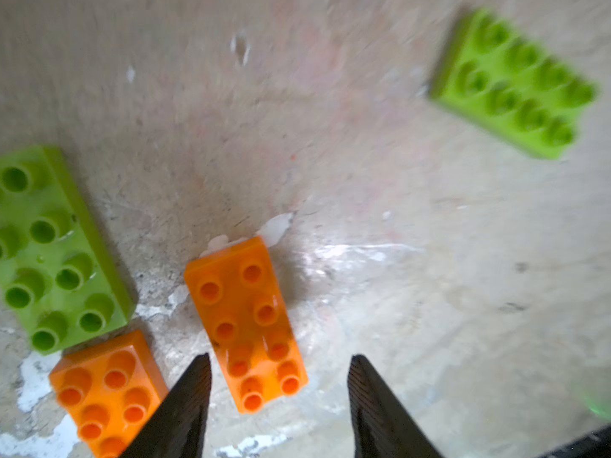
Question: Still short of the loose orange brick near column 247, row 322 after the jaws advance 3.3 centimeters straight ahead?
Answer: no

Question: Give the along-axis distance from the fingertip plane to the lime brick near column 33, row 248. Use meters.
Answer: 0.016 meters

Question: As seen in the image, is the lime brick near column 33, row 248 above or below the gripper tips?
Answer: above

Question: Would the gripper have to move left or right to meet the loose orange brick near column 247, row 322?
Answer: left

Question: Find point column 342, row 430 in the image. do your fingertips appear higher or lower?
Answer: higher

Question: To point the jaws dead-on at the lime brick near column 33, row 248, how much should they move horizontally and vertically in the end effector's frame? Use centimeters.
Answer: left 8.2 centimeters, up 3.6 centimeters

